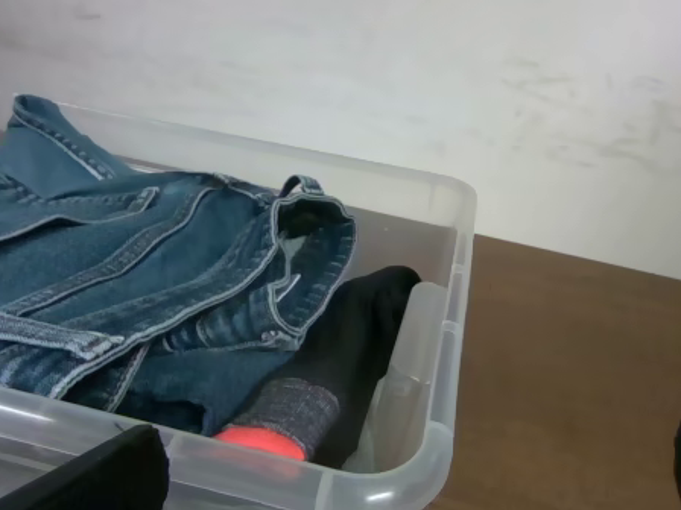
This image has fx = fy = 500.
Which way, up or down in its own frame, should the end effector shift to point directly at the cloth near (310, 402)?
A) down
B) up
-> A)
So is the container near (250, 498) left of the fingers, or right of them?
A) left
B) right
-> A)
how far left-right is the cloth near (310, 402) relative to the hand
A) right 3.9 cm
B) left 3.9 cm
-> B)
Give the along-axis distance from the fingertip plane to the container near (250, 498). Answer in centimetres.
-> 2.0 cm
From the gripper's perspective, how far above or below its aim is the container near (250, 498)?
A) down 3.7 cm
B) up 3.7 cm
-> A)
